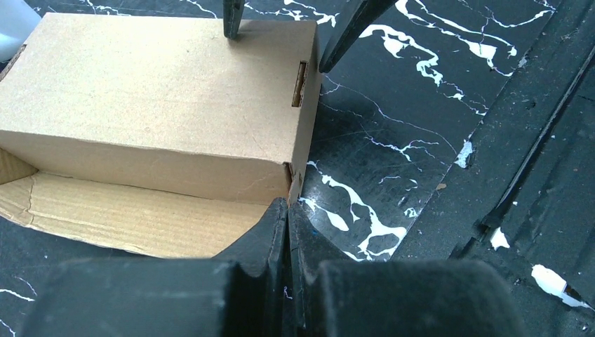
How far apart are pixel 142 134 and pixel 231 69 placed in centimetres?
5.7

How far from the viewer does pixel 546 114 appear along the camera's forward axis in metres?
0.199

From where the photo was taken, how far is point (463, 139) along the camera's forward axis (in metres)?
0.191

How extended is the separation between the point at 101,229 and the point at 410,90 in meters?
0.214

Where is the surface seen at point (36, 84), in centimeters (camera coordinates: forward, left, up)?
(16.9, 14.4, 4.9)

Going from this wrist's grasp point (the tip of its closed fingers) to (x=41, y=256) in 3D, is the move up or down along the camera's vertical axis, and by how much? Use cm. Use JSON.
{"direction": "down", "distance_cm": 3.5}

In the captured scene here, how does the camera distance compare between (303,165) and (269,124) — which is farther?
(303,165)

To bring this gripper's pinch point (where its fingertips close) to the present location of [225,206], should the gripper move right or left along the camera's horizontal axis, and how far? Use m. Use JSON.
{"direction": "left", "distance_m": 0.036}

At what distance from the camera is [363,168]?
0.189 meters

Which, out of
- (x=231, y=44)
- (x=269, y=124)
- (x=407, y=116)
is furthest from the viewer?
(x=407, y=116)

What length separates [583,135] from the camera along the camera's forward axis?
0.187 metres

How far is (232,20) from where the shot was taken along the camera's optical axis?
0.156m

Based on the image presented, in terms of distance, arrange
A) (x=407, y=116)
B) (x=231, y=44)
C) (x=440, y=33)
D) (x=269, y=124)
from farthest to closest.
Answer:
(x=440, y=33)
(x=407, y=116)
(x=231, y=44)
(x=269, y=124)

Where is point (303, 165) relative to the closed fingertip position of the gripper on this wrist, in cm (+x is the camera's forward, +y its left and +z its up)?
(2.8, -0.9, 2.1)

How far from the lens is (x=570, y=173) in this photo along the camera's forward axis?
17.9 centimetres

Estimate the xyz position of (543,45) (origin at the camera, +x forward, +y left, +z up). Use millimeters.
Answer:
(217, -182, 91)

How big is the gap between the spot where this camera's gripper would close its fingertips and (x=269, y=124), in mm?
41

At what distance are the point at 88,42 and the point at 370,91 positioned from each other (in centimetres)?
18.1

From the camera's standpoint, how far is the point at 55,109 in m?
0.160

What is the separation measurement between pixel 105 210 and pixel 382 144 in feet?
0.572

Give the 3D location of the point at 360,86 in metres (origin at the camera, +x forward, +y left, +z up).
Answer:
(0.213, -0.048, 0.059)

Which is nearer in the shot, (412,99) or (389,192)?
(389,192)

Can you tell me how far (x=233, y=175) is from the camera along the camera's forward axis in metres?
0.154

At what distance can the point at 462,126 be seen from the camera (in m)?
0.194

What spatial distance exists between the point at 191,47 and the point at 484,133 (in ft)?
0.623

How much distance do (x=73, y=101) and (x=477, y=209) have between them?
0.776ft

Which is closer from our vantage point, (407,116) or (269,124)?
(269,124)
